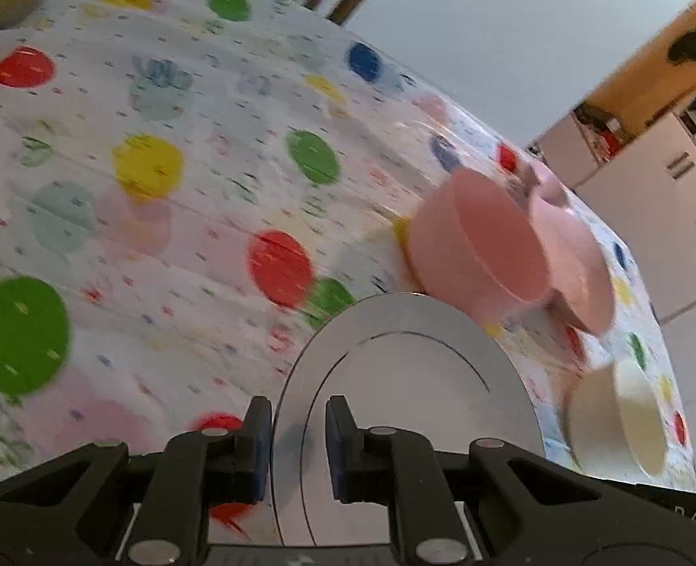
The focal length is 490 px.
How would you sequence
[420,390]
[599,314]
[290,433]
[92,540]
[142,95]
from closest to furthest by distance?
[92,540] < [290,433] < [420,390] < [142,95] < [599,314]

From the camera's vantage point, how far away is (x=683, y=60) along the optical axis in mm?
2376

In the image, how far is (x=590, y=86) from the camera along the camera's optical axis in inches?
49.18

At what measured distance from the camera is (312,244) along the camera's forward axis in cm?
29.4

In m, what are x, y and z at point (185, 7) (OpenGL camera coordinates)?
(-0.128, 0.229, -0.343)

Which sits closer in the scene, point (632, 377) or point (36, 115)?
point (36, 115)

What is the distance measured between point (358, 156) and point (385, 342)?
0.21 meters

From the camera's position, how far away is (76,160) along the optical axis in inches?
8.62

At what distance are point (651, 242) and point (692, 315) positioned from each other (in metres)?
0.47

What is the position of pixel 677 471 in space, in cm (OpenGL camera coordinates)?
(44.3, -24.1, -50.4)

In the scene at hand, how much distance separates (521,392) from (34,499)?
0.21 metres

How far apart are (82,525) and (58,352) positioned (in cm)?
14.0

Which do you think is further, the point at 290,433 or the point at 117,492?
the point at 290,433

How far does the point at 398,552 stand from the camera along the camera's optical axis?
0.06m

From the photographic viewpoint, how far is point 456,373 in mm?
214

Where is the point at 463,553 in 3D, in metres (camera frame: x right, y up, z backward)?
(0.017, -0.037, -0.059)

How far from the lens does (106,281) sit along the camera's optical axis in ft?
0.67

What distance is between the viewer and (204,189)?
264 millimetres

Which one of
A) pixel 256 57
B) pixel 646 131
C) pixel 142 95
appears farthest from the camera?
pixel 646 131

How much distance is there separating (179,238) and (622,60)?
1.43 m

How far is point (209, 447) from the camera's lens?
0.09 metres

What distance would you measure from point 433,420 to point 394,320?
0.05 m
